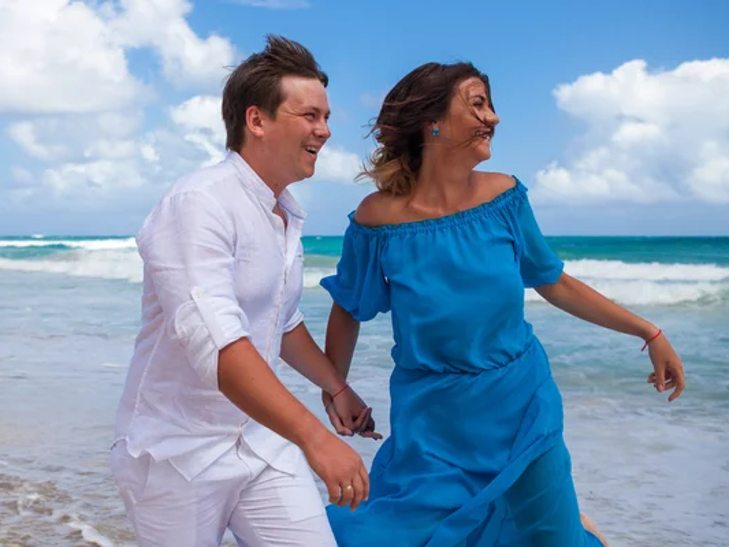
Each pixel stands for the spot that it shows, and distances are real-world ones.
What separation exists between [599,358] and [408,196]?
21.4ft

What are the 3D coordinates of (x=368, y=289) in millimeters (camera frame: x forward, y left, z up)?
(2752, -12, -45)

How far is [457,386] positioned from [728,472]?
3.25 m

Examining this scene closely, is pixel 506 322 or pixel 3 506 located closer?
pixel 506 322

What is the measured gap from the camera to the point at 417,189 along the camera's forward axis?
2811 mm

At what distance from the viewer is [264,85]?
7.53ft

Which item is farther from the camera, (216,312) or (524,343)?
(524,343)

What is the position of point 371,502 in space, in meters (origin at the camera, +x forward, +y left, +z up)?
(2.66, -0.02, -0.64)

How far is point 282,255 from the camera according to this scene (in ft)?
7.41

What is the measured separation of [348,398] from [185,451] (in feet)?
2.60

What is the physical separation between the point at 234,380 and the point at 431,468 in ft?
3.20

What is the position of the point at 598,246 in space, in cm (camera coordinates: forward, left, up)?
(3529, -859, 98)

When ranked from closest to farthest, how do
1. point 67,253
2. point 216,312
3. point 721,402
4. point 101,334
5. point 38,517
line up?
point 216,312
point 38,517
point 721,402
point 101,334
point 67,253

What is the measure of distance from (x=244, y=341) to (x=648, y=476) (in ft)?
12.8

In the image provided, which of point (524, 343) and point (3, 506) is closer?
point (524, 343)

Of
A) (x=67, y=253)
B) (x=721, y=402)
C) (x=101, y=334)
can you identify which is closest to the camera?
(x=721, y=402)

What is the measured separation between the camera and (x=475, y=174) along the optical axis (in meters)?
2.86

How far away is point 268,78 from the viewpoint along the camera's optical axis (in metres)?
2.31

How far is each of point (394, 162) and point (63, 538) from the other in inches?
89.3

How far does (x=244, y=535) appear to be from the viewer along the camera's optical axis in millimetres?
2262

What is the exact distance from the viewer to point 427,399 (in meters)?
2.66

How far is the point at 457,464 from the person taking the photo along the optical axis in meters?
2.63

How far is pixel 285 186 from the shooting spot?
236 cm
